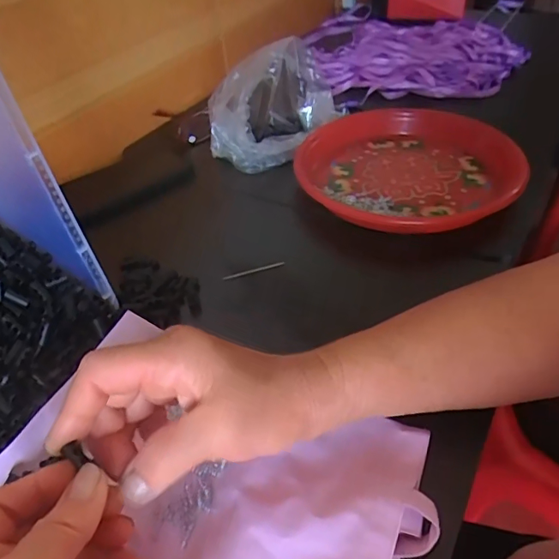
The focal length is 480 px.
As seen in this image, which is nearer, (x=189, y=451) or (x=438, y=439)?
(x=189, y=451)

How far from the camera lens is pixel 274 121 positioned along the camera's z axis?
2.044 feet

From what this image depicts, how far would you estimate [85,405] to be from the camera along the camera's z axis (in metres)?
0.230

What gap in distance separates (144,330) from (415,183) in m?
0.327

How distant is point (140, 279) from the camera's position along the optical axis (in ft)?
1.386

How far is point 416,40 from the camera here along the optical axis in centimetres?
76.7

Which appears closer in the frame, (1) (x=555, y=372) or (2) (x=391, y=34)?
(1) (x=555, y=372)

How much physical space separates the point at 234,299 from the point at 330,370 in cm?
18.2

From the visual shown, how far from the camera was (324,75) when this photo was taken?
0.756 metres

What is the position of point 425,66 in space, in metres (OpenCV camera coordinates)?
(0.214, -0.312, 0.710)

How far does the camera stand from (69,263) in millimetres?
388

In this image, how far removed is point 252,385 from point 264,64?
1.420ft

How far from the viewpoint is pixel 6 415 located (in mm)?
321

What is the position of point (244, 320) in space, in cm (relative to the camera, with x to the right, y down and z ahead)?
(-3.0, 3.5, 41.9)

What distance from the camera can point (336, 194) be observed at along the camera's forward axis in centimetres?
51.6

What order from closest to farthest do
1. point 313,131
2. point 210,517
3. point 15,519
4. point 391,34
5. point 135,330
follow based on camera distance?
1. point 15,519
2. point 210,517
3. point 135,330
4. point 313,131
5. point 391,34

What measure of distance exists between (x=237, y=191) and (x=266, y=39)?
508mm

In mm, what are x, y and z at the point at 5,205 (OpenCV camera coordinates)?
(-222, -60, 393)

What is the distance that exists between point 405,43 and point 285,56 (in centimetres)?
30.0

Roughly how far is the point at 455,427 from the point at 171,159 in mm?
458

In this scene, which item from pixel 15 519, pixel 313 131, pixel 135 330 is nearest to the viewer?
pixel 15 519

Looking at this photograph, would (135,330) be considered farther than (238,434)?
Yes

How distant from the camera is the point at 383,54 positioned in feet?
2.411
